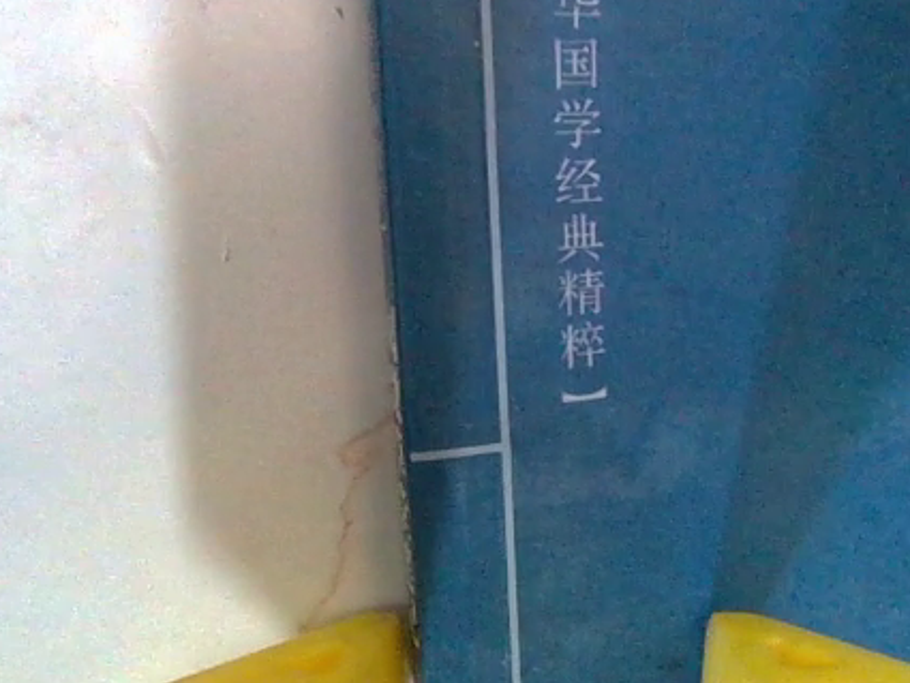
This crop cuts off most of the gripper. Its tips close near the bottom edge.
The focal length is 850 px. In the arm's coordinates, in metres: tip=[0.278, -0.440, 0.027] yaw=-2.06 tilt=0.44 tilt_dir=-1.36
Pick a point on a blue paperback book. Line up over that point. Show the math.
Blue paperback book: at (806, 150)
Spot straight below the gripper: (556, 656)
Error right in the picture ≈ 0.023 m
Error up in the picture ≈ 0.054 m
Picture right, in the arm's axes = (cos(yaw), sin(yaw)) = (cos(-2.06), sin(-2.06)) = (-0.470, -0.883)
Picture up, in the arm's axes = (-sin(yaw), cos(yaw)) = (0.883, -0.470)
Move = error right × picture right + error up × picture up = 0.023 × (-0.470, -0.883) + 0.054 × (0.883, -0.470) = (0.037, -0.046) m
Target = tip + move = (0.278, -0.440) + (0.037, -0.046) = (0.315, -0.486) m
Length of the move = √(0.037² + (-0.046)²) = 0.059 m
Lined up already (within 0.02 m)? 0.059 ≥ 0.02, so no
